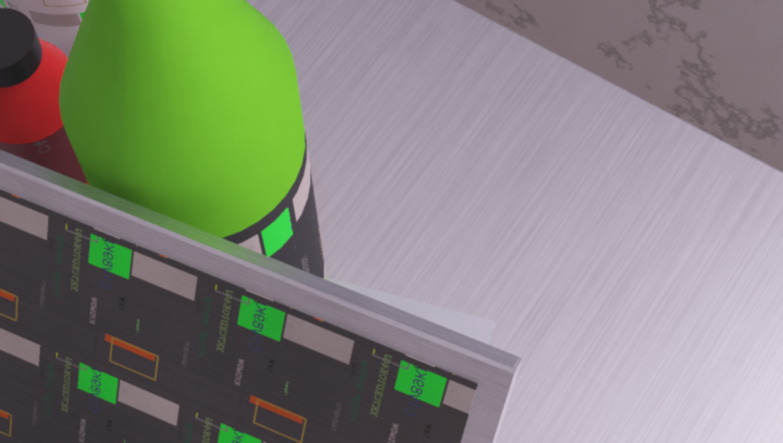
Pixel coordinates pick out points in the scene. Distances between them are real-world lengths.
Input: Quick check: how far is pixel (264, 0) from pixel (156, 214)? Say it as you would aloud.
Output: twenty-nine centimetres
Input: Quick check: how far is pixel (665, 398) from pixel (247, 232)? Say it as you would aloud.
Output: twenty-two centimetres
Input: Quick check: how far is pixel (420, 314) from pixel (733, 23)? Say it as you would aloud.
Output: thirty-eight centimetres
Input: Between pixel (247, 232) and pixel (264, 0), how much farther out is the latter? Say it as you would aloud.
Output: twenty-three centimetres
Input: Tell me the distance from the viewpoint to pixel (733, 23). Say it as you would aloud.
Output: eighty-eight centimetres
